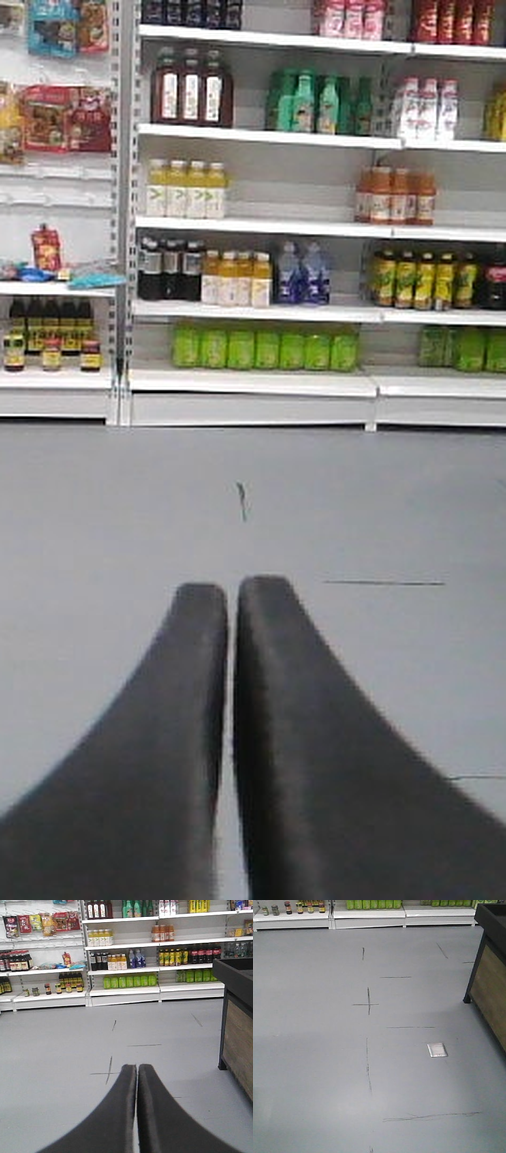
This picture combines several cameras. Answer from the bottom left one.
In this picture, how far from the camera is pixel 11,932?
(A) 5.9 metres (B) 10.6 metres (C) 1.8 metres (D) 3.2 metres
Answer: (D)
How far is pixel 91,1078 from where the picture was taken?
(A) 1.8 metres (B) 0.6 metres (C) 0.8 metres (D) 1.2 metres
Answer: (A)
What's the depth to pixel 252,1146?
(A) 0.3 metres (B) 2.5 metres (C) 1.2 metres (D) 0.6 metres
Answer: (C)
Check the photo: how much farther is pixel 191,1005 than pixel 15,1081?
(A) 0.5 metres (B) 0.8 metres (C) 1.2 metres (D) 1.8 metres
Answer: (C)
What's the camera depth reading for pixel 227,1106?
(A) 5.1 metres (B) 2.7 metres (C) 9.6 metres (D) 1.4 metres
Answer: (D)
